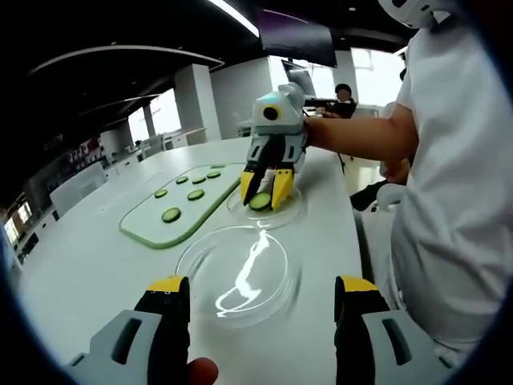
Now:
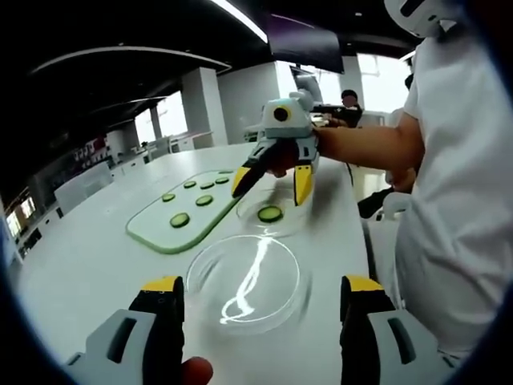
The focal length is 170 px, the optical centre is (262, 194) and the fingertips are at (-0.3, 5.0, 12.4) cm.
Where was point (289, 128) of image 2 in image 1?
[280, 126]
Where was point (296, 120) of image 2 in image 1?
[287, 118]
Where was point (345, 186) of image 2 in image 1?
[337, 178]
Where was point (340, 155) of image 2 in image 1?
[333, 145]
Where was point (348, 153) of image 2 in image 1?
[341, 144]
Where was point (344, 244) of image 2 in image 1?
[335, 236]
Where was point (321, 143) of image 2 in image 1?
[311, 137]
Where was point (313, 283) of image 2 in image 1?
[303, 274]
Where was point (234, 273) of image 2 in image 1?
[225, 264]
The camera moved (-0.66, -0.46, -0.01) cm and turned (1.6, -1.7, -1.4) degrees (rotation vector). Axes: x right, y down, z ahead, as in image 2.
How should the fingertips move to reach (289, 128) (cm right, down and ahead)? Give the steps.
Same point in image 1: (280, 126)
Lens distortion: small
Corrected for the turn = (280, 126) rotated by (-1.6, 1.7, 1.4) degrees = (286, 132)
Parallax in y = 132 - 128 = 4 px, too small to triangulate
Estimated depth ≈ 23.6 cm
Right of the camera ≈ 4.1 cm
Down from the camera ≈ -9.8 cm
From the fingertips = (right, down, depth) - fingertips = (4.1, -9.8, 23.6) - (-0.3, 5.0, 12.4) = (4.4, -14.8, 11.2) cm
Is that point where the fingertips would close? no
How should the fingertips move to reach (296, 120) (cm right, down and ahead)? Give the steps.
Same point in image 1: (287, 118)
Lens distortion: small
Corrected for the turn = (287, 118) rotated by (-1.6, 1.7, 1.4) degrees = (294, 124)
Parallax in y = 124 - 120 = 4 px, too small to triangulate
Estimated depth ≈ 22.4 cm
Right of the camera ≈ 5.0 cm
Down from the camera ≈ -10.6 cm
From the fingertips = (right, down, depth) - fingertips = (5.0, -10.6, 22.4) - (-0.3, 5.0, 12.4) = (5.3, -15.6, 10.0) cm
Is that point where the fingertips would close? no
